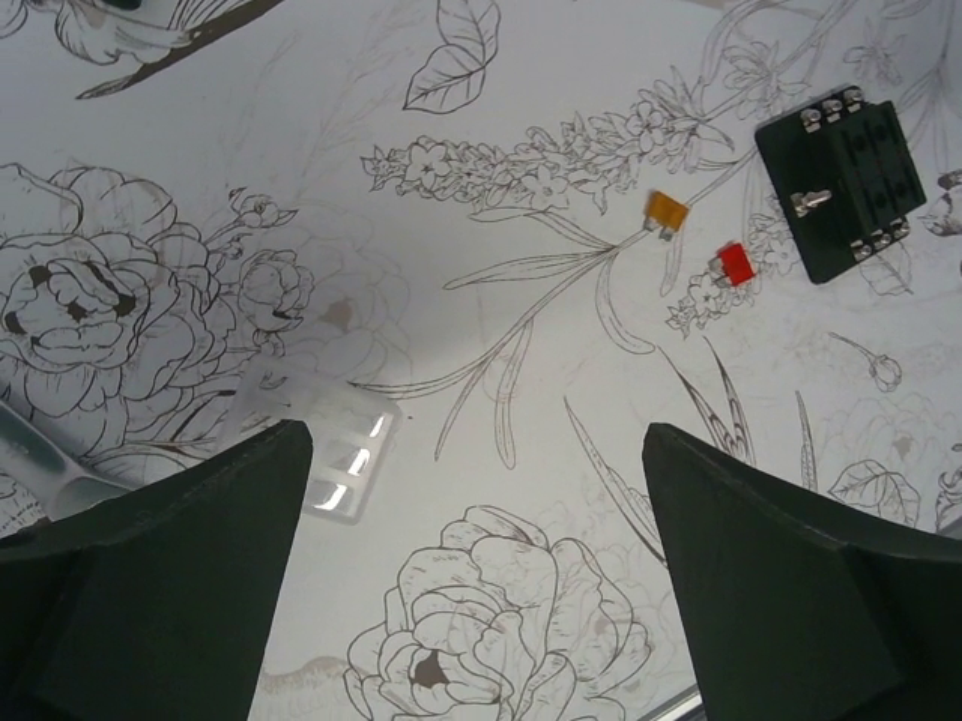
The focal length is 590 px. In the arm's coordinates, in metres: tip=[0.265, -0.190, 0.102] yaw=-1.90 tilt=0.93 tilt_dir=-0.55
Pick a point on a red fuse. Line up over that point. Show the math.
Red fuse: pixel (729, 266)
Going straight down, the gripper lands at: (400, 410)
Error right in the picture ~ 0.161 m
Error up in the picture ~ 0.067 m
Picture right, in the arm's axes = (cos(yaw), sin(yaw)) = (cos(-1.90), sin(-1.90)) = (-0.323, -0.946)
Picture up, in the arm's axes = (-sin(yaw), cos(yaw)) = (0.946, -0.323)
Move = error right * picture right + error up * picture up = 0.161 * (-0.323, -0.946) + 0.067 * (0.946, -0.323) = (0.011, -0.174) m
Goal = tip + move = (0.265, -0.190) + (0.011, -0.174) = (0.276, -0.364) m
Distance to move = sqrt(0.011**2 + (-0.174)**2) = 0.174 m
Already lined up (within 0.02 m)? 0.174 >= 0.02, so no
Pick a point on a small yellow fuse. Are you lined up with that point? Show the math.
Small yellow fuse: pixel (666, 214)
Going straight down, the gripper lands at: (400, 410)
Error right in the picture ~ 0.125 m
Error up in the picture ~ 0.089 m
Picture right, in the arm's axes = (cos(yaw), sin(yaw)) = (cos(-1.90), sin(-1.90)) = (-0.323, -0.946)
Picture up, in the arm's axes = (-sin(yaw), cos(yaw)) = (0.946, -0.323)
Move = error right * picture right + error up * picture up = 0.125 * (-0.323, -0.946) + 0.089 * (0.946, -0.323) = (0.044, -0.147) m
Goal = tip + move = (0.265, -0.190) + (0.044, -0.147) = (0.309, -0.337) m
Distance to move = sqrt(0.044**2 + (-0.147)**2) = 0.153 m
Lined up (within 0.02 m)? 0.153 >= 0.02, so no
